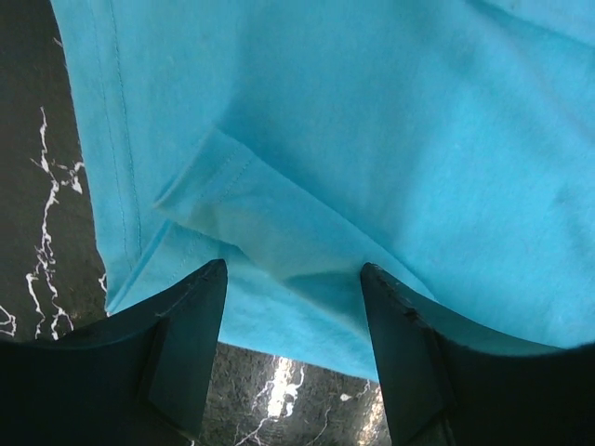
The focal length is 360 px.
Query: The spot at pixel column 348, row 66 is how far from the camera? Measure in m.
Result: 0.130
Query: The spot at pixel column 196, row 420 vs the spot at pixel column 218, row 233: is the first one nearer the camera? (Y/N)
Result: Y
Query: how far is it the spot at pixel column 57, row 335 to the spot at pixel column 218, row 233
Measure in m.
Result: 0.110
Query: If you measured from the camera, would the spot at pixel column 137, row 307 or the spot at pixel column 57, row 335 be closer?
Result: spot at pixel column 137, row 307
